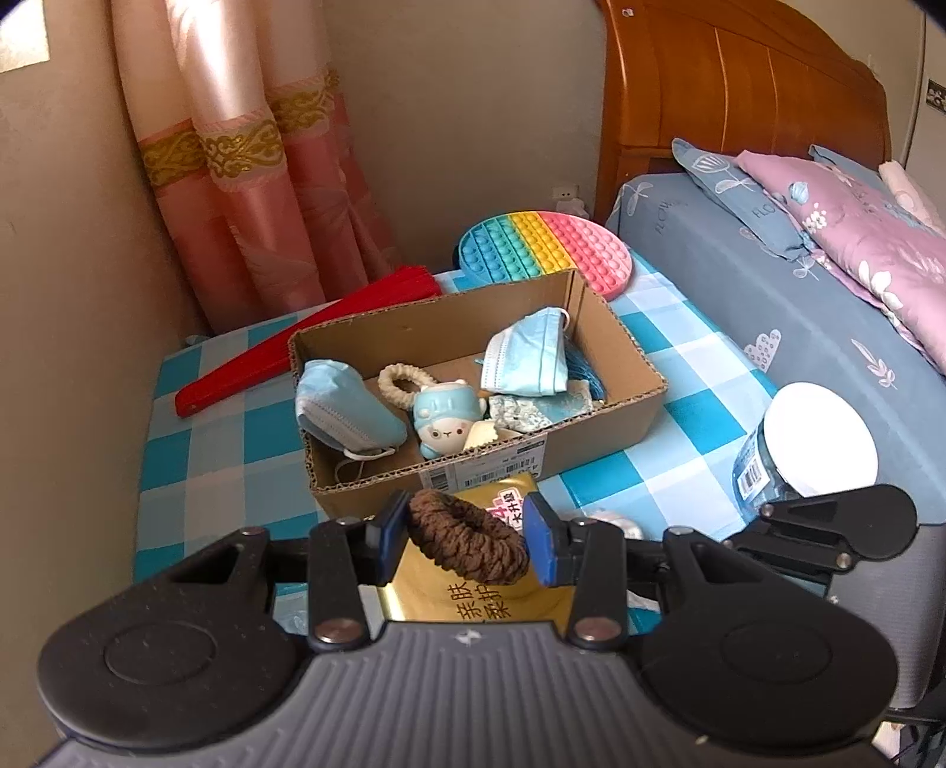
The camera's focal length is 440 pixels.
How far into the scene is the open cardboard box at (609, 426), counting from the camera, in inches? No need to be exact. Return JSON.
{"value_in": 11}
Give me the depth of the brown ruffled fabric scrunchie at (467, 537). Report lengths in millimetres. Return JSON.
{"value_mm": 124}
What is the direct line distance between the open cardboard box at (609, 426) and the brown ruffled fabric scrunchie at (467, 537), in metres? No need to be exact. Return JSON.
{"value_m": 0.17}
